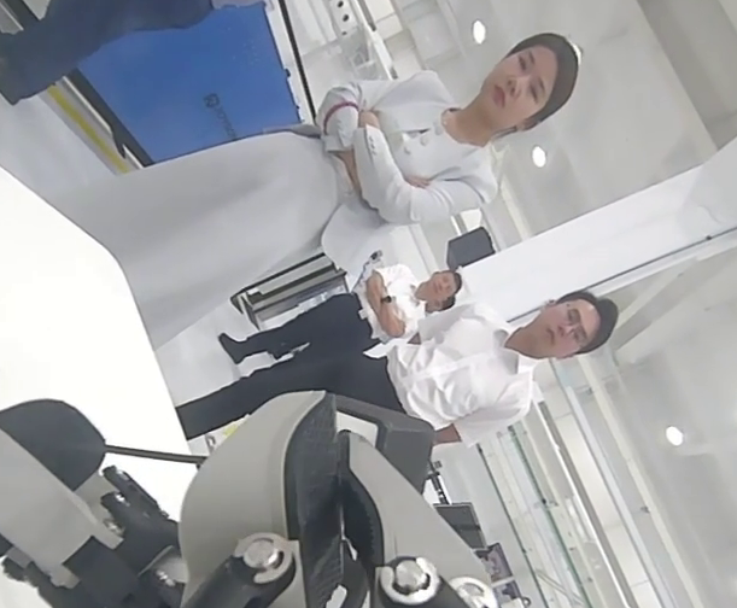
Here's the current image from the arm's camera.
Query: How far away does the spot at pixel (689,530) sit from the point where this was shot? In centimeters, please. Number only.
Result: 389.3
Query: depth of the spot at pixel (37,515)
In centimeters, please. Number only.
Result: 14.5
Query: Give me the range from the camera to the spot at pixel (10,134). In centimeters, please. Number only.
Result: 183.2
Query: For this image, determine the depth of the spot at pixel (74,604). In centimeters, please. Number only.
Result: 14.9
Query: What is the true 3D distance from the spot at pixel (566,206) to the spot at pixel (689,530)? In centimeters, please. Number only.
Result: 242.5
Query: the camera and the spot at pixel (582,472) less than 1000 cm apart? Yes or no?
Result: Yes
